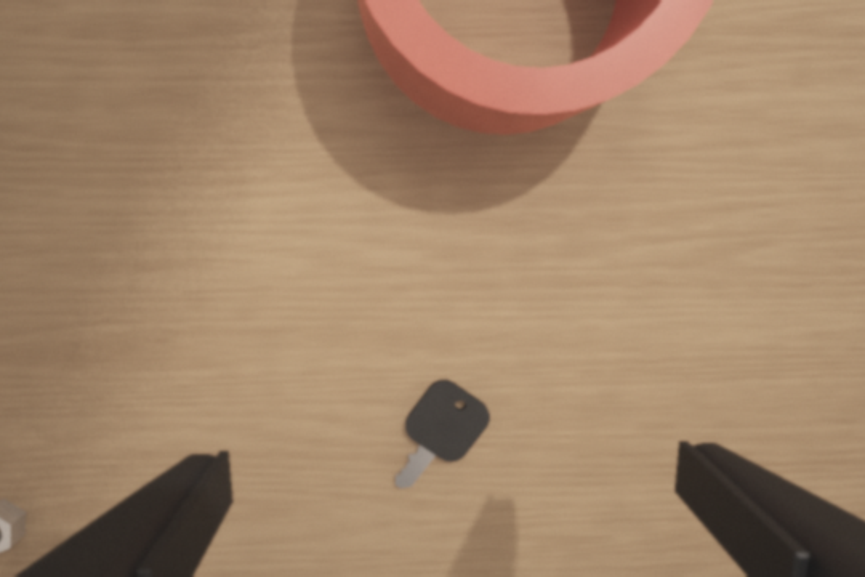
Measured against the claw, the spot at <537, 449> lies right.
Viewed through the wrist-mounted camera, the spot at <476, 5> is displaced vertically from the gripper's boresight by 12.1 centimeters up.
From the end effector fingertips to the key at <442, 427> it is 8.1 centimeters.
